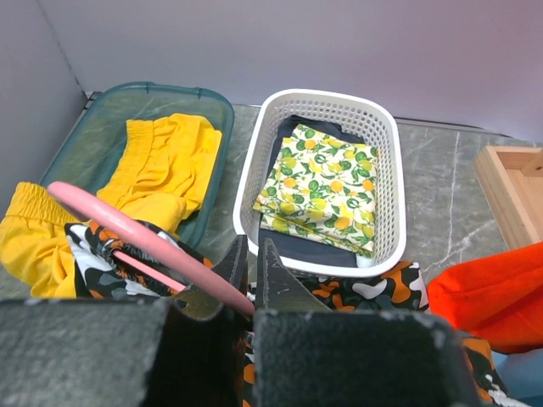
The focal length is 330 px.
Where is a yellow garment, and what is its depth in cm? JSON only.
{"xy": [157, 186], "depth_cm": 53.2}
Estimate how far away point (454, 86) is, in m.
0.645
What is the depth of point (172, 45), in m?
0.629
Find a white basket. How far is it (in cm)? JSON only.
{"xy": [361, 116], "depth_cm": 62.5}
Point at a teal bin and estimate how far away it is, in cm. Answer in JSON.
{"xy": [86, 161], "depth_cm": 60.7}
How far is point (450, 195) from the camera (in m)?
0.608
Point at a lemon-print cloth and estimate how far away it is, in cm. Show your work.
Location: (317, 195)
Edge pixels: (269, 173), (374, 201)
Size in pixels = sqrt((374 - 269)**2 + (201 - 173)**2) = 109 px
Real size ~ 18.1 cm
Depth = focal length * real size / size in pixels = 330 * 18.1 / 109 = 54.8 cm
